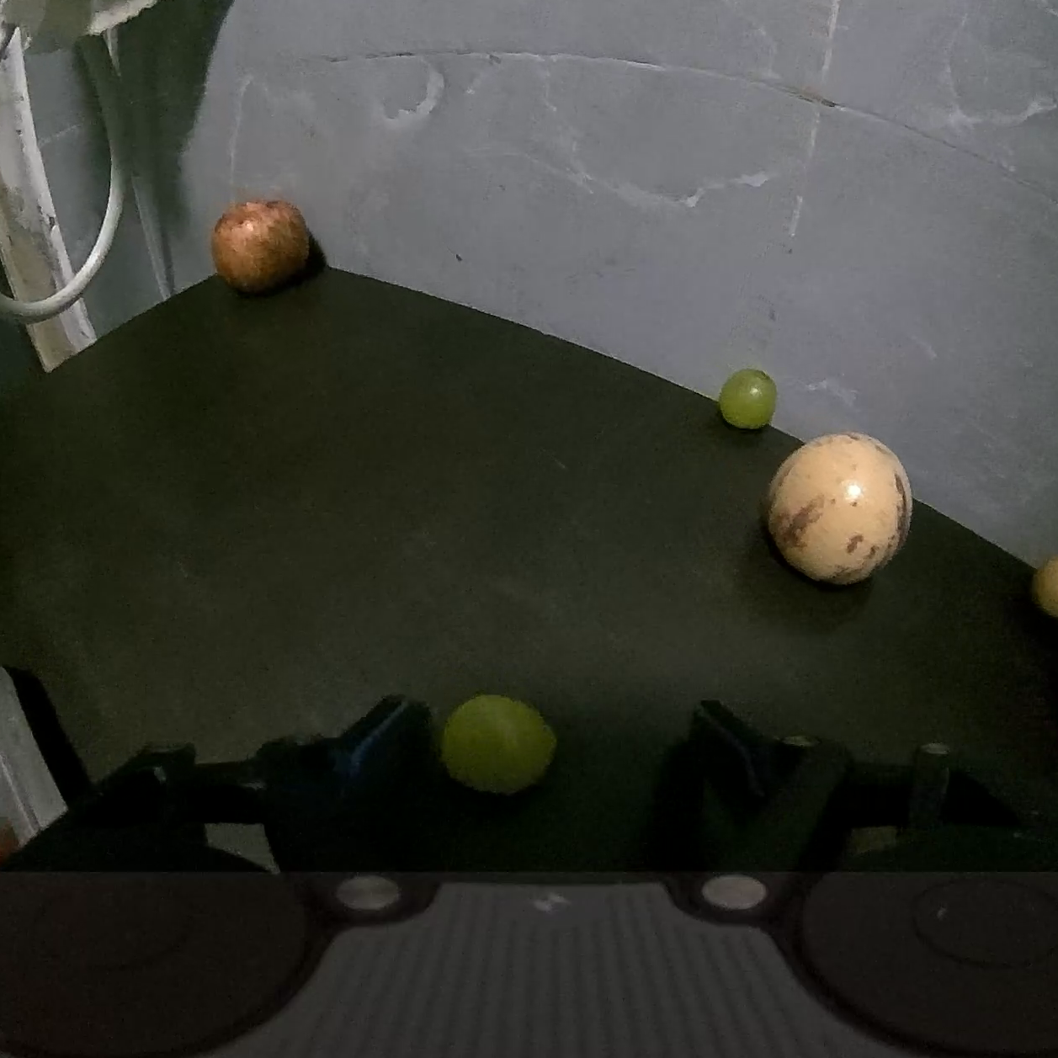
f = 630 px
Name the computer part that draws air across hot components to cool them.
The cooling fan
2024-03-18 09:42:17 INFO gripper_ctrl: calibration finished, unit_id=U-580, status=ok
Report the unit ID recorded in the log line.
U-580
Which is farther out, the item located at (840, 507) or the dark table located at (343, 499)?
the dark table
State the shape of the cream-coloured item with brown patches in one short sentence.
It is round, almost like a ball.
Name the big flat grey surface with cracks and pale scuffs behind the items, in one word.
Wall
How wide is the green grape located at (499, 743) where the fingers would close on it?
1.2 inches
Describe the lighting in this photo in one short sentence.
The lighting is dim, with the lower part of the photo especially dark.
